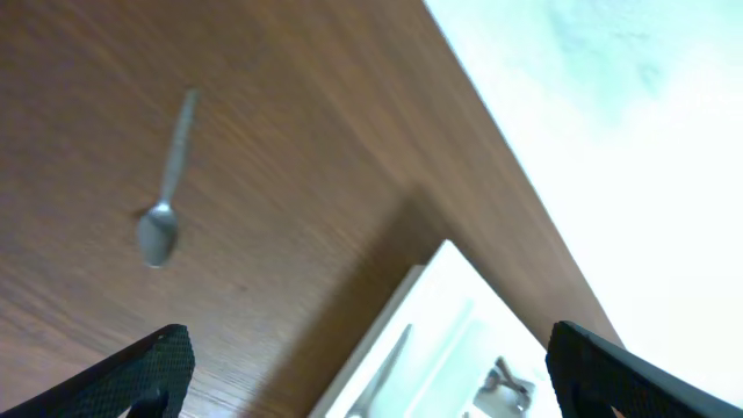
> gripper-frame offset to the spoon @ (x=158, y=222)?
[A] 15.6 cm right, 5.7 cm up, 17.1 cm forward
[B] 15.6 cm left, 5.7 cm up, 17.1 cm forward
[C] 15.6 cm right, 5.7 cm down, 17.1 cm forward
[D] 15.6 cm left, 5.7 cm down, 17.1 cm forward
D
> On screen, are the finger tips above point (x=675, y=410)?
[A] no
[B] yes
B
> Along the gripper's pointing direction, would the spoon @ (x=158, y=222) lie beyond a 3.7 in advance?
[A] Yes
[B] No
A
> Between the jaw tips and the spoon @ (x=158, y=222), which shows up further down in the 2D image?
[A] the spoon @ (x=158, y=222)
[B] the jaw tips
B
